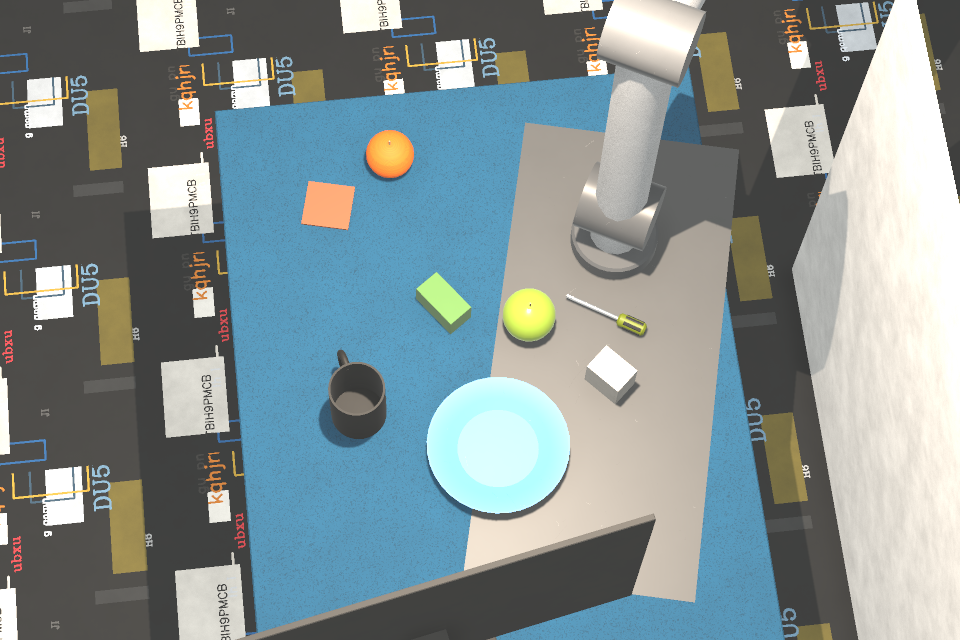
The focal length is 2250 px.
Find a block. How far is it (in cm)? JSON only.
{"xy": [610, 374], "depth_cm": 314.4}
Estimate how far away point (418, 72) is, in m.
4.37
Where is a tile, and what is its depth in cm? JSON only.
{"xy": [328, 205], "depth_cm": 328.5}
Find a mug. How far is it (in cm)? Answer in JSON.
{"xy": [357, 398], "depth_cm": 317.6}
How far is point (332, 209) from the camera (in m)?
3.28
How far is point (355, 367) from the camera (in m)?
3.10
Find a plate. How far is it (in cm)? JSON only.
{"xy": [498, 445], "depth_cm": 315.4}
